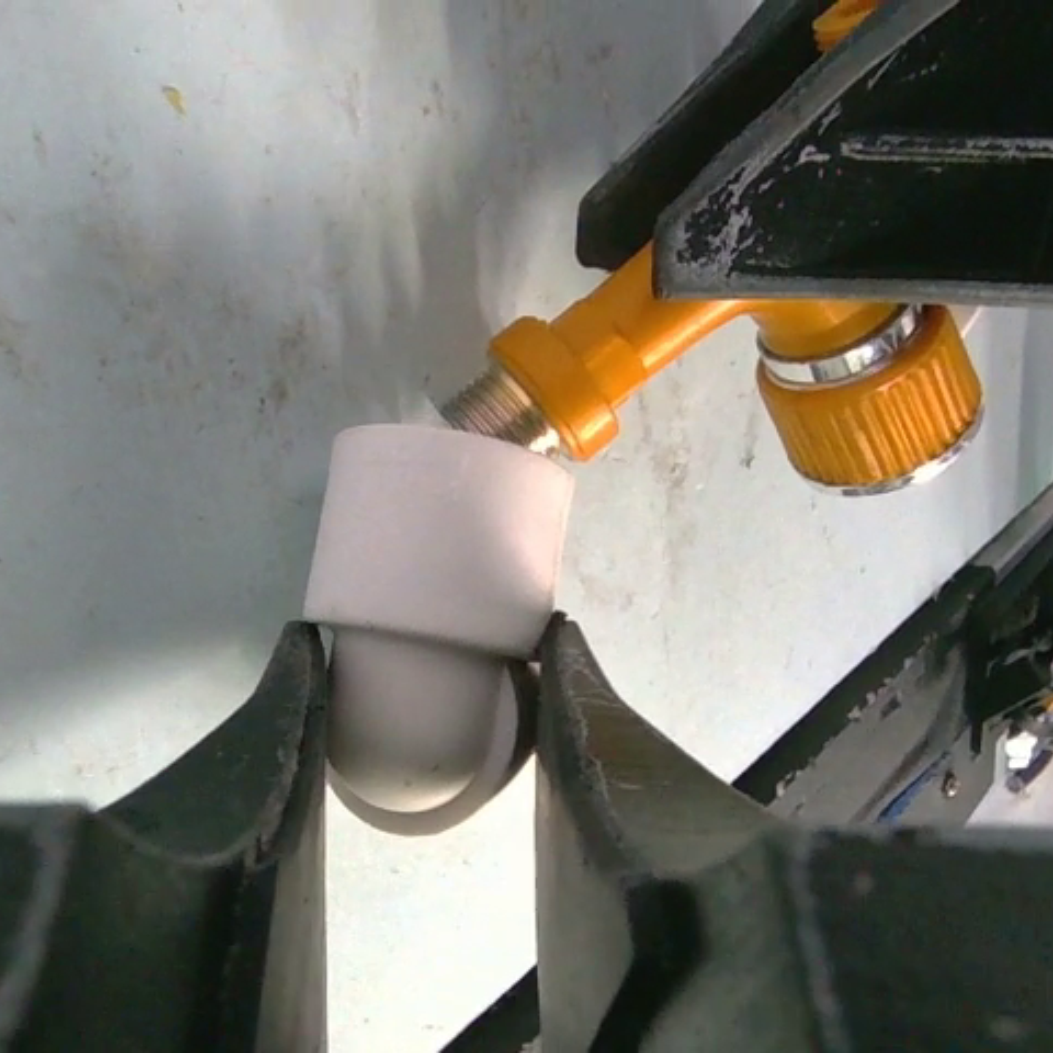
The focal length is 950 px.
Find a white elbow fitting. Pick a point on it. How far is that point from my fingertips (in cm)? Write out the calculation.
Where the fingertips would meet: pixel (445, 641), depth ≈ 14.9 cm
White elbow fitting: pixel (431, 591), depth ≈ 12.6 cm
Forward = object depth - fingertip depth = 12.6 - 14.9 = -2.3 cm
Right of the fingertips ≈ -0.1 cm
Down from the fingertips ≈ -0.9 cm
Distance = √(forward² + right² + down²) = √((-2.3)² + (-0.1)² + (-0.9)²) = 2.5 cm
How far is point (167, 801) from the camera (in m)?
0.080
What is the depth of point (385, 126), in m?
0.155
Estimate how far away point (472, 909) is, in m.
0.202
